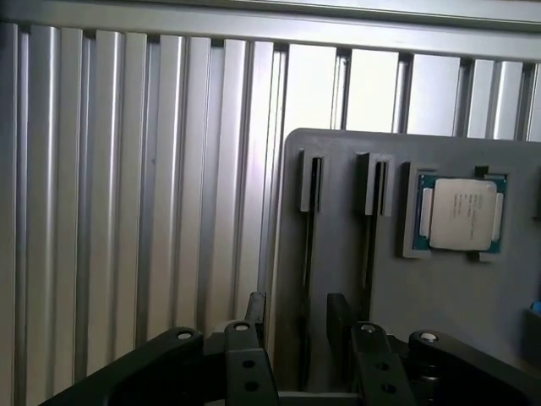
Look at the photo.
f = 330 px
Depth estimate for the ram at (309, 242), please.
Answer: ~20.9cm
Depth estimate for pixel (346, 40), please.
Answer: ~20.8cm
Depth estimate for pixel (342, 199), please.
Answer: ~20.6cm
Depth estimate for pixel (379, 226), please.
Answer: ~20.5cm
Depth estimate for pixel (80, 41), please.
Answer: ~20.6cm
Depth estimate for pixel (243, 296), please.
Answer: ~21.8cm
